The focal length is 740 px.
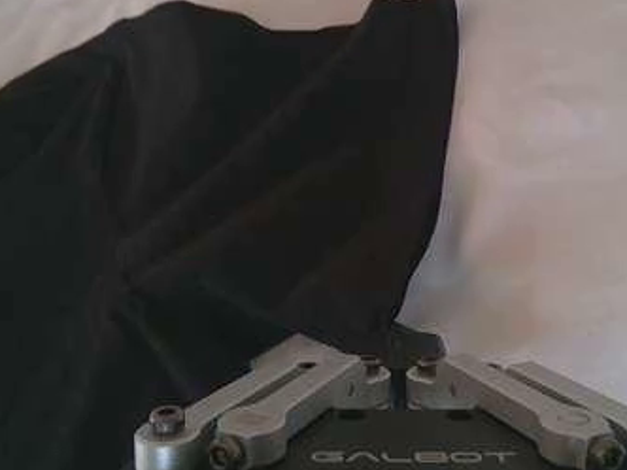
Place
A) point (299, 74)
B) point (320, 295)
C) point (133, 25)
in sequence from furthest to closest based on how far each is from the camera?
point (133, 25) > point (299, 74) > point (320, 295)

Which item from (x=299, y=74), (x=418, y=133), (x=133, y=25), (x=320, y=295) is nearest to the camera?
(x=320, y=295)

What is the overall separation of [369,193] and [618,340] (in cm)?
10.3

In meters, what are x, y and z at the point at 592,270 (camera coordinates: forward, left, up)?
(0.223, -0.085, -0.011)

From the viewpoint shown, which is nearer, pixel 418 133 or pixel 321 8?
pixel 418 133

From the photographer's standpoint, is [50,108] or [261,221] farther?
[50,108]

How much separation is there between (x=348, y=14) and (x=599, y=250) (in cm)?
17.3

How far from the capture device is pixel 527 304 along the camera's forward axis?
0.226 metres

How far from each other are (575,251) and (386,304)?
0.203 ft

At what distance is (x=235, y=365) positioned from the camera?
0.251 meters

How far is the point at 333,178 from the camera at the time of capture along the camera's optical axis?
0.283 meters

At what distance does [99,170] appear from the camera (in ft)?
1.120

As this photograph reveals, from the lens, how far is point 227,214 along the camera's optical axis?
295 mm

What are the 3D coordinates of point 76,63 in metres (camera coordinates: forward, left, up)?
(0.390, 0.124, 0.091)

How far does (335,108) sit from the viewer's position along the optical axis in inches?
11.95

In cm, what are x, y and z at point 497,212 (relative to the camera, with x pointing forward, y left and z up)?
(25.0, -6.3, 0.8)

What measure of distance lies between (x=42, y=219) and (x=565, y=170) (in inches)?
8.89

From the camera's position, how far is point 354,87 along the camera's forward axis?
1.005ft

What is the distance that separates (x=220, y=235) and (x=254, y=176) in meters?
0.031

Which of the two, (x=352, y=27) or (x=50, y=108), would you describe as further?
(x=50, y=108)

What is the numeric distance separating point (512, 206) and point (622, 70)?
0.072m

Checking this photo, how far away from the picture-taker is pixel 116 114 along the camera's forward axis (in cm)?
36.2

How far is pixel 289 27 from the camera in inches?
13.72
